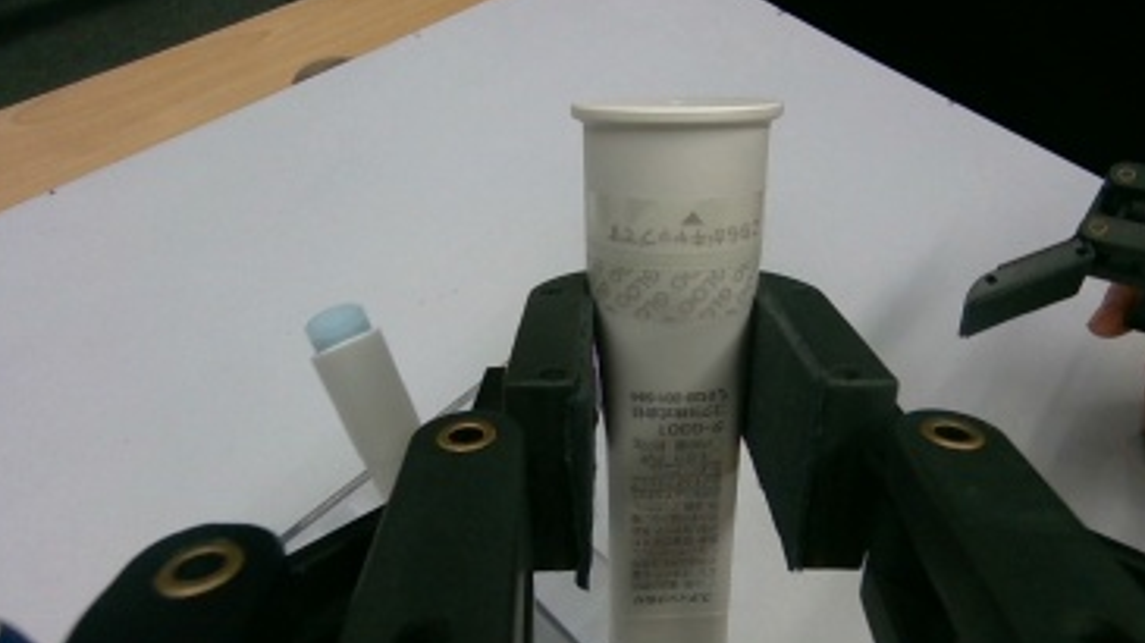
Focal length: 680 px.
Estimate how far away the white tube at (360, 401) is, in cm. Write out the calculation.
Physical size ≈ 1.2 cm
Edges: (337, 413), (400, 383)
Size in the image = √((400 - 337)² + (413 - 383)²) = 70 px
Distance from the camera = focal length × physical size / size in the image = 680 × 1.2 / 70 = 11.7 cm
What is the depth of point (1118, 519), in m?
0.27
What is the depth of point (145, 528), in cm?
22.7
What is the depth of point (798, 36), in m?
0.42
